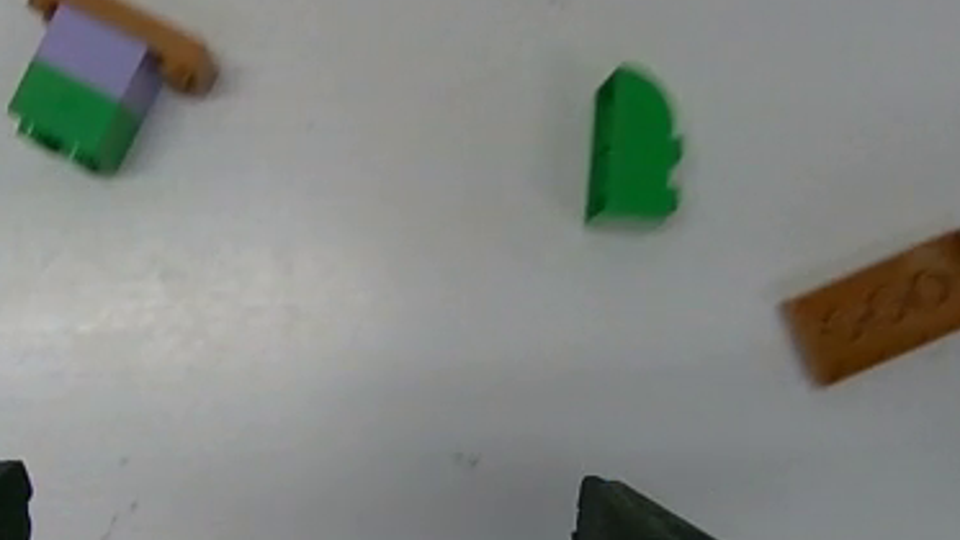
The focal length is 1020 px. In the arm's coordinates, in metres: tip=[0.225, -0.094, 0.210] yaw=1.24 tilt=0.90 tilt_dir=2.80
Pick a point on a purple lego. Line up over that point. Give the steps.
Purple lego: pixel (83, 47)
Spot straight below the gripper: (317, 439)
Gap right in the image ≈ -0.074 m
Gap up in the image ≈ 0.124 m
Image right, in the arm's axes = (cos(yaw), sin(yaw)) = (cos(1.24), sin(1.24)) = (0.325, 0.946)
Image up, in the arm's axes = (-sin(yaw), cos(yaw)) = (-0.946, 0.325)
Move = gap right * image right + gap up * image up = -0.074 * (0.325, 0.946) + 0.124 * (-0.946, 0.325) = (-0.141, -0.030) m
New position = tip + move = (0.225, -0.094) + (-0.141, -0.030) = (0.084, -0.124) m
Length of the move = sqrt((-0.141)^2 + (-0.030)^2) = 0.144 m
Lined up before moving (within 0.02 m)? 0.144 >= 0.02, so no
